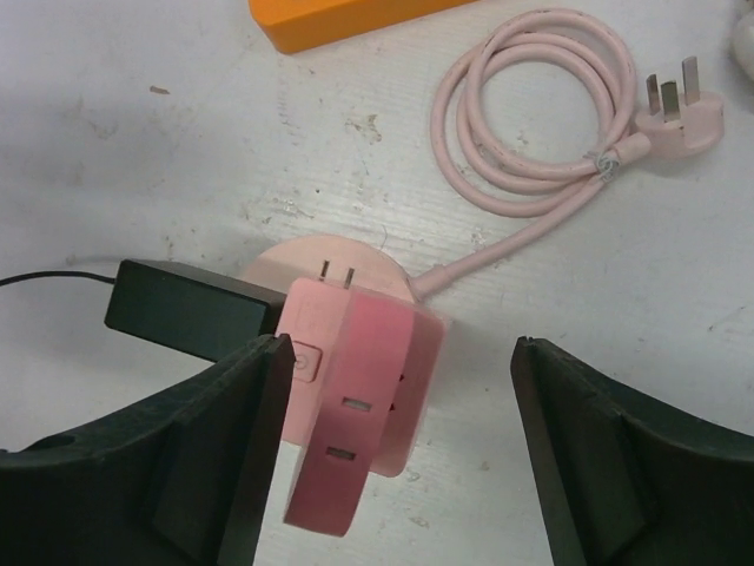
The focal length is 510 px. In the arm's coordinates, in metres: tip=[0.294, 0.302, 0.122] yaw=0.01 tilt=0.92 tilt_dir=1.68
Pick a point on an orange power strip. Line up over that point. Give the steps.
Orange power strip: pixel (305, 24)
Going straight down, the gripper lands at: (400, 344)
Offset right in the image ≈ -0.062 m
Offset up in the image ≈ 0.153 m
Image right, in the arm's axes = (cos(yaw), sin(yaw)) = (cos(0.01), sin(0.01)) = (1.000, 0.010)
Image up, in the arm's axes = (-sin(yaw), cos(yaw)) = (-0.010, 1.000)
Move = offset right × image right + offset up × image up = -0.062 × (1.000, 0.010) + 0.153 × (-0.010, 1.000) = (-0.064, 0.152) m
Target = tip + move = (0.294, 0.302) + (-0.064, 0.152) = (0.230, 0.454) m
Distance to move = √((-0.064)² + 0.152²) = 0.165 m
Lined up already (within 0.02 m)? 0.165 ≥ 0.02, so no
